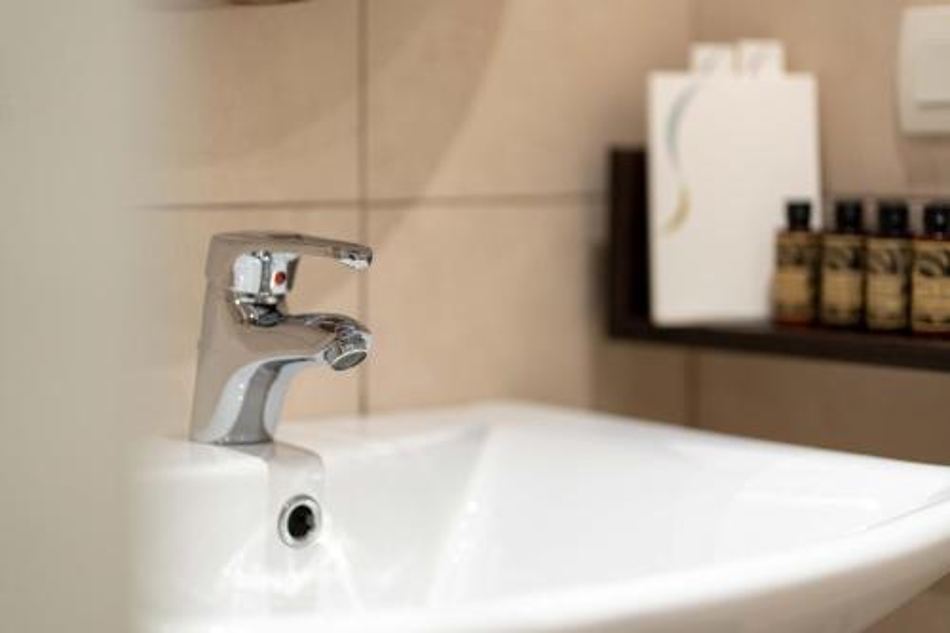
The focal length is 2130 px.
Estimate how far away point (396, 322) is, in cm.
156.1
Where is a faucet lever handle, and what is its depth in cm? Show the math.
Position in the image: (272, 261)
Endpoints: (206, 268), (371, 251)
Span in the image = sqrt((371 - 206)^2 + (268 - 251)^2) = 166 px
Actual span: about 10.4 cm
Distance from the camera = focal length * actual span / span in the image = 2130 * 10.4 / 166 = 133.4 cm
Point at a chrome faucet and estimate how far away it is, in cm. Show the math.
Position in the image: (263, 333)
Endpoints: (221, 443), (301, 236)
Span in the image = sqrt((301 - 221)^2 + (443 - 236)^2) = 222 px
Actual span: about 14.0 cm
Distance from the camera = focal length * actual span / span in the image = 2130 * 14.0 / 222 = 134.3 cm
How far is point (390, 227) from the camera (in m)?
1.551
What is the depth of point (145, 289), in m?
0.704
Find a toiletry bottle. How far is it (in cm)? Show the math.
Position in the image: (890, 268)
Endpoints: (886, 329), (895, 200)
Span in the image = sqrt((895 - 886)^2 + (329 - 200)^2) = 129 px
Actual span: about 9.1 cm
Distance from the camera = focal length * actual span / span in the image = 2130 * 9.1 / 129 = 150.3 cm
